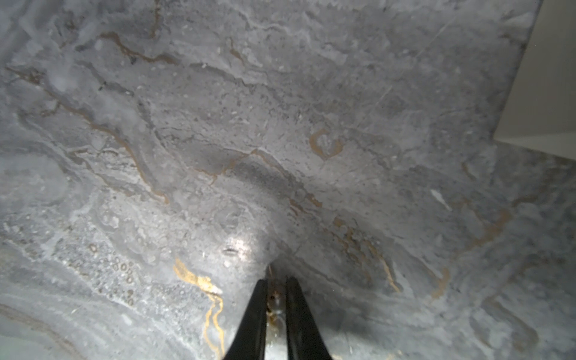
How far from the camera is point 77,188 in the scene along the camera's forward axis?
0.109 meters

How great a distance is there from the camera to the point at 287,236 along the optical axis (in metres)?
0.095

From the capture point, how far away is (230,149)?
0.313 ft

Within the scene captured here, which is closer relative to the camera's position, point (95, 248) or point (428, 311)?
point (428, 311)

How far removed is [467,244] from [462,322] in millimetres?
32

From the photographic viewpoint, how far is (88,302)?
0.374 feet

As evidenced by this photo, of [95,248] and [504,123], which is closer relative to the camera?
[504,123]

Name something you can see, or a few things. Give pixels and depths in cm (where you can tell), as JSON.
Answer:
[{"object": "box", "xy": [542, 93]}, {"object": "small glinting earring", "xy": [276, 300], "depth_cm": 9.7}]

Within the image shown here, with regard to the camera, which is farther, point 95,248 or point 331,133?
point 95,248

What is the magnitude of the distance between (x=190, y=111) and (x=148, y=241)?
67 mm

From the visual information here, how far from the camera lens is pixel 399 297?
8.9 cm

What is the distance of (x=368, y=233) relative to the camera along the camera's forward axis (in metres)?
0.089

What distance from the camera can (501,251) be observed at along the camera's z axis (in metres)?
0.082

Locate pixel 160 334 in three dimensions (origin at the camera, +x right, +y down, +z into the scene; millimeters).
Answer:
(-64, 80, 109)

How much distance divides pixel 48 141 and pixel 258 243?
126 mm

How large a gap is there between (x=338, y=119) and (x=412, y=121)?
0.098 ft

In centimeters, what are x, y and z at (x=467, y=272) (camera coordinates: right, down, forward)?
(7.9, 3.8, 8.5)

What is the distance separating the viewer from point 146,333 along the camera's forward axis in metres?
0.110
